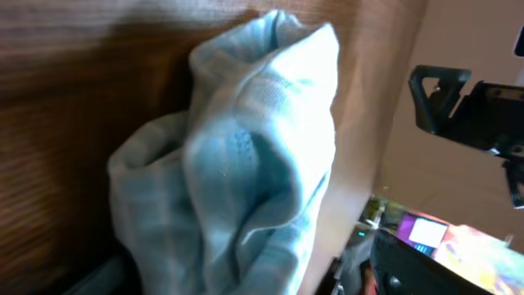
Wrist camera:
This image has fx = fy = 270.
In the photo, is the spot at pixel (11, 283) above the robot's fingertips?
No.
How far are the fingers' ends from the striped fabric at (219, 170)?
Something like 3.9 cm.
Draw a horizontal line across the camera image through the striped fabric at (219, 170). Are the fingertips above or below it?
The fingertips appear below the striped fabric at (219, 170) in the camera image.
